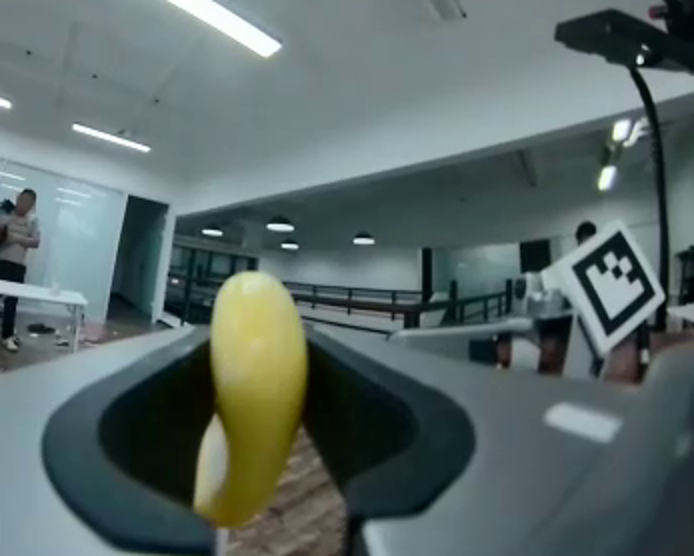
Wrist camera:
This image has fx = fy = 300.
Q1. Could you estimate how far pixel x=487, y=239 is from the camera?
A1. Estimated at 6.66 m.

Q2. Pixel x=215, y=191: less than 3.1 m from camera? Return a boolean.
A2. false

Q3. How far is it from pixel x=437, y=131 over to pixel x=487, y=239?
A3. I'd say 4.91 m.

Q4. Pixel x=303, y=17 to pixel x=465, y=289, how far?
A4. approx 7.60 m

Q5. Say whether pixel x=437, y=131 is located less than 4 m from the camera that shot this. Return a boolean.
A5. true

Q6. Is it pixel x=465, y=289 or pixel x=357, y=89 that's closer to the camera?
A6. Pixel x=357, y=89 is nearer the lens.

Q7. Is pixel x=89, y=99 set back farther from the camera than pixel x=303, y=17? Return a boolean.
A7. true

